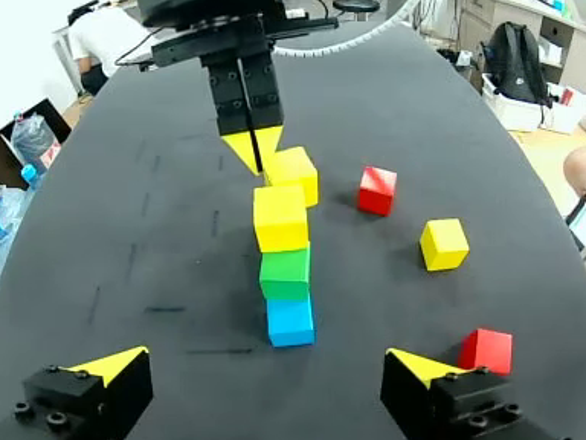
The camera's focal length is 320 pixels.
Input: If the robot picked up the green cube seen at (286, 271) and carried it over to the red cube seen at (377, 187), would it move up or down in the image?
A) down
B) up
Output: B) up
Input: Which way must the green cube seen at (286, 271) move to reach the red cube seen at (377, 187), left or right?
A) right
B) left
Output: A) right
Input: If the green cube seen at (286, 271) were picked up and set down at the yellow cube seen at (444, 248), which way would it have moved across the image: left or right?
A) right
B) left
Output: A) right
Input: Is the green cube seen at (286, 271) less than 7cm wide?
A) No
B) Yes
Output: B) Yes
